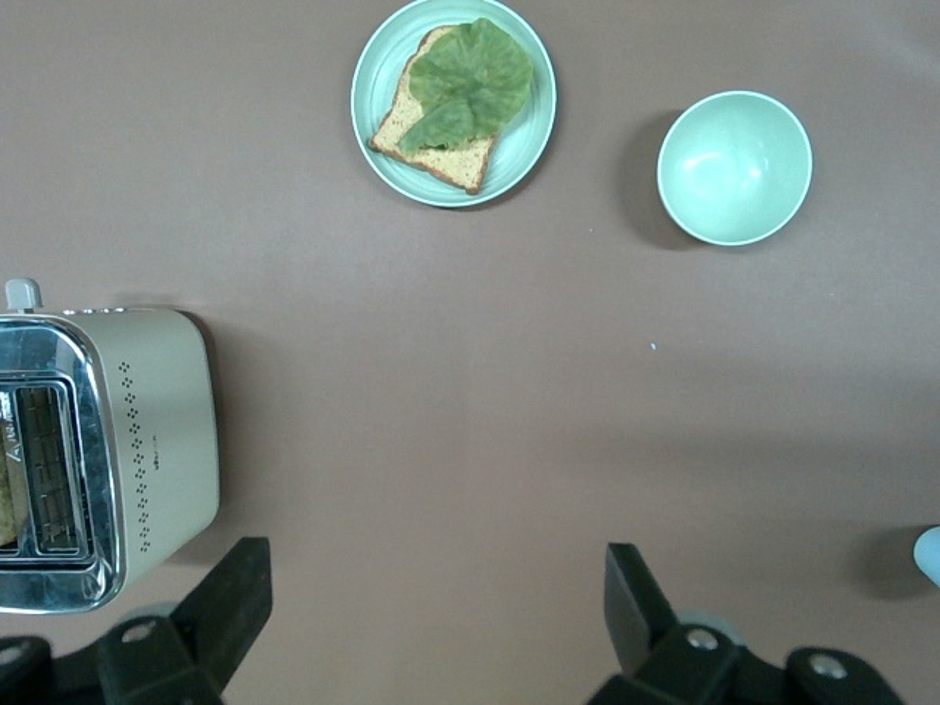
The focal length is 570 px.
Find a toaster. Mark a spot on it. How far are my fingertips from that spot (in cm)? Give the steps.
Where the fingertips would meet: at (438, 574), depth ≈ 16.4 cm
Toaster: at (109, 458), depth ≈ 45.3 cm
Forward = object depth − fingertip depth = 45.3 − 16.4 = 28.9 cm
Right of the fingertips ≈ -28.3 cm
Down from the fingertips ≈ 1.8 cm
Total distance = √(forward² + right² + down²) = √(28.9² + (-28.3)² + 1.8²) = 40.5 cm
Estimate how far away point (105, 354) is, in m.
0.456
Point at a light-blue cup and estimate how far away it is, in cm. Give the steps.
Position in the image: (736, 154)
Edge pixels: (658, 168), (811, 168)
Apparent span = 811 − 658 = 153 px
True span ≈ 13.2 cm
Distance from the camera = focal length × true span / apparent span = 570 × 13.2 / 153 = 49.2 cm
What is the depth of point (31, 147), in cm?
59.9
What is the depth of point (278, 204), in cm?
58.7
